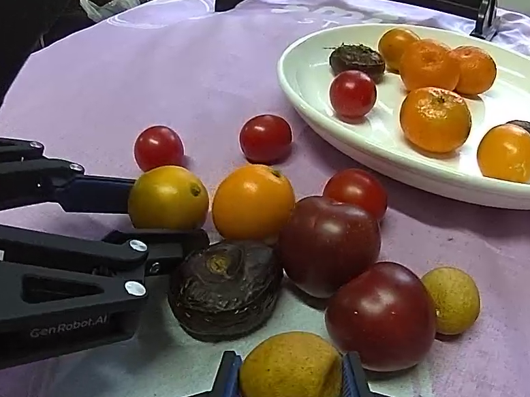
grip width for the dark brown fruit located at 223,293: 4.5 cm.
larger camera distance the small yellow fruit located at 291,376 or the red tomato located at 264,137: The red tomato.
